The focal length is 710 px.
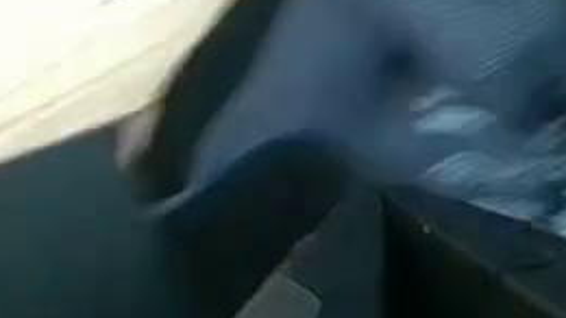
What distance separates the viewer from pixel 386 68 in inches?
5.17

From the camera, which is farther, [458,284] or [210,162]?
[210,162]

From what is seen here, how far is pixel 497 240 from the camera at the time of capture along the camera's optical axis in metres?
0.074

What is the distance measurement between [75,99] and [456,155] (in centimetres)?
7.6

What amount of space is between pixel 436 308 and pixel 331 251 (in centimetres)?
1.3

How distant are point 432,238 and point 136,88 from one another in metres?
0.083

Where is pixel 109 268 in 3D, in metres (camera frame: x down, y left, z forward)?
(0.021, 0.033, 0.141)

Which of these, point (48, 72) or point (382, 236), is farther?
point (48, 72)

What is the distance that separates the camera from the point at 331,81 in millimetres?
129

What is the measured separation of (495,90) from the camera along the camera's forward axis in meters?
0.130

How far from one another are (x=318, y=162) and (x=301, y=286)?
0.200ft

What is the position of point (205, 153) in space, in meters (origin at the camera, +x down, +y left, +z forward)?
(-0.001, 0.014, 0.130)

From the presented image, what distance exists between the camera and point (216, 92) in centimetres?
12.9

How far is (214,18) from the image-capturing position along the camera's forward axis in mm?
143

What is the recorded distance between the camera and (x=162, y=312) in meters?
0.140

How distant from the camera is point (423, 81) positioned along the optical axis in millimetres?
131

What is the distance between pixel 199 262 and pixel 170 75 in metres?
0.038

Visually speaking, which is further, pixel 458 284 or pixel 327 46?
pixel 327 46

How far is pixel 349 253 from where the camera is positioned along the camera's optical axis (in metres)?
0.079

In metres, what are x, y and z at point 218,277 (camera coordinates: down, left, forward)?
(0.022, 0.012, 0.139)
